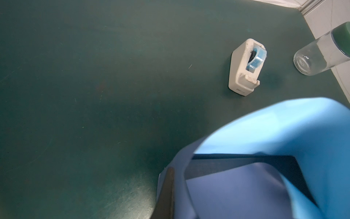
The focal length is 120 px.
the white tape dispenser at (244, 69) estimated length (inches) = 5
